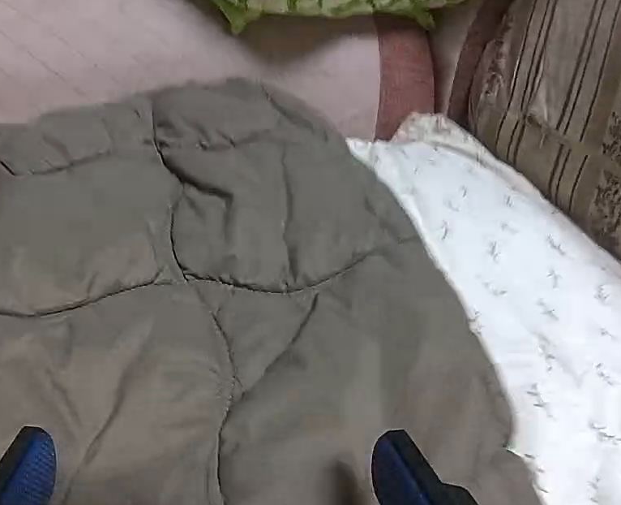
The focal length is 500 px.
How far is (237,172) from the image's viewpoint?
0.216 m

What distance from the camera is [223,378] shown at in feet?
0.482

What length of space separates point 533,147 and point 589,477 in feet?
1.344

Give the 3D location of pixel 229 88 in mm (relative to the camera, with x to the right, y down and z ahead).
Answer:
(-45, -99, 285)

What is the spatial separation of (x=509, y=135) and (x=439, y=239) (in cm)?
26.2

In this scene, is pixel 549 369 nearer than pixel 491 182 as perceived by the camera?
Yes

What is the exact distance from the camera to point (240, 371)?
0.150 m

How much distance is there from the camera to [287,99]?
291 millimetres

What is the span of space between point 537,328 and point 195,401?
0.270 metres

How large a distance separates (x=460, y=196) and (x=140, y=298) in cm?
38.2

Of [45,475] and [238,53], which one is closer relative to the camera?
[45,475]

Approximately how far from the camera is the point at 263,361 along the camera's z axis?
0.508 ft

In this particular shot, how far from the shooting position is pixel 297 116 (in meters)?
0.275

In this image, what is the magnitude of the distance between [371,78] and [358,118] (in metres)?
0.052

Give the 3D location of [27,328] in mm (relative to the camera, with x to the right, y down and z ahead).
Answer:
(-91, 24, 141)

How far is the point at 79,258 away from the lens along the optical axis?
0.167 meters

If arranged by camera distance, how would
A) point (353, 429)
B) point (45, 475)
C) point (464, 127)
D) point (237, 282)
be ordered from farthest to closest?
point (464, 127) > point (237, 282) > point (353, 429) > point (45, 475)

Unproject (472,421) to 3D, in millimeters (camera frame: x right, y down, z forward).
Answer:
(54, 52, 149)

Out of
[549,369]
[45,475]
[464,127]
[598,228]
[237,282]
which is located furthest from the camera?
[464,127]

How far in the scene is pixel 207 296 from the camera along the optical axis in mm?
169

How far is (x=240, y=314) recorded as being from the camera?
0.549 feet

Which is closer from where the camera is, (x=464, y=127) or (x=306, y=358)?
(x=306, y=358)

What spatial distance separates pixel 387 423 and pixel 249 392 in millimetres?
43
